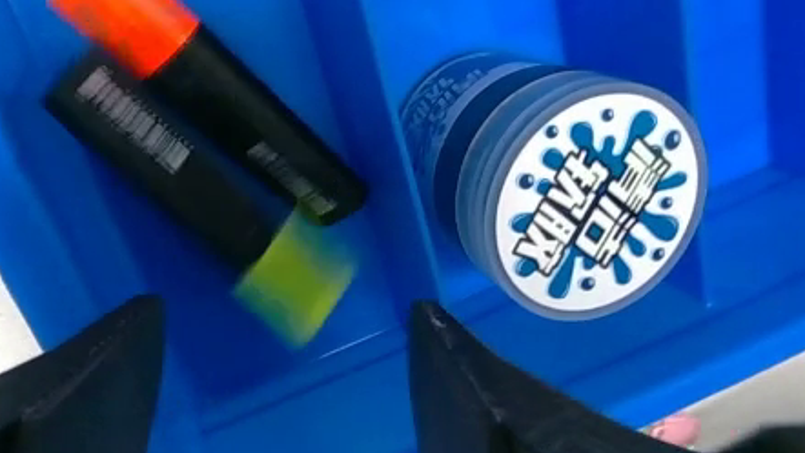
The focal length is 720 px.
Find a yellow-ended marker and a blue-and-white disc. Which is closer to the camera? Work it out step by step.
Yellow-ended marker: pixel (283, 273), depth ≈ 21.4 cm
Blue-and-white disc: pixel (596, 199), depth ≈ 18.0 cm
Comparison: 18.0 < 21.4
Closer to the camera: blue-and-white disc
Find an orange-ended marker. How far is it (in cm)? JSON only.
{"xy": [177, 62], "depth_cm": 19.3}
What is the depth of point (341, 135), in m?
0.231
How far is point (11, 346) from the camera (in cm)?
23.2
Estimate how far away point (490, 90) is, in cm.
19.4
